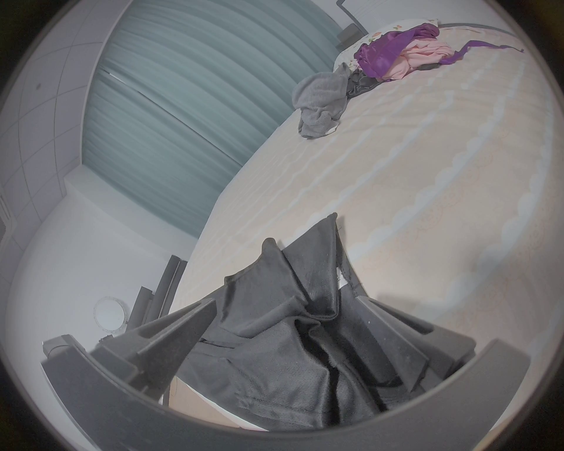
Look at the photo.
Q1. Of point (278, 121) and point (377, 353), which lies nearer to the camera? Use a full sentence.
A1. In this photo, of point (278, 121) and point (377, 353), the one closer to the camera is point (377, 353).

Q2. Tell me: point (245, 289) or point (368, 161), which is nearer the camera? Use a full sentence.
A2. Depth-wise, of point (245, 289) and point (368, 161), the nearer is point (368, 161).

Q3. Between point (204, 214) and point (266, 88), which is further from where the shot was taken? Use a full sentence.
A3. Of point (266, 88) and point (204, 214), the camera is farther from point (204, 214).

Q4. Estimate the distance between the camera and point (195, 282). Use a full sentence.
A4. The depth of point (195, 282) is 534 millimeters.

